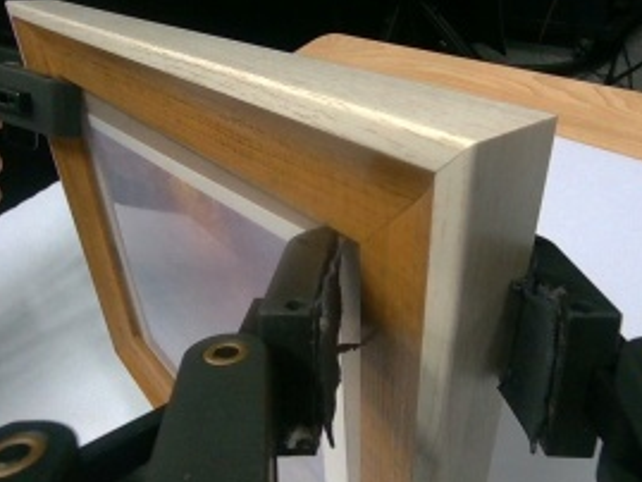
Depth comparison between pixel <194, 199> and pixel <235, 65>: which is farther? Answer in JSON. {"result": "pixel <194, 199>"}
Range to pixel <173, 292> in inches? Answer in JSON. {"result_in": 8.2}
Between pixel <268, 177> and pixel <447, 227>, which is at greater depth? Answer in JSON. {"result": "pixel <268, 177>"}
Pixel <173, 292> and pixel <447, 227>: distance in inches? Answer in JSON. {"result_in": 6.2}
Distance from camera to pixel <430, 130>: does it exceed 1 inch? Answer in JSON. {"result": true}
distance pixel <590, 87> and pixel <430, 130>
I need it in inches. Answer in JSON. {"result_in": 16.5}
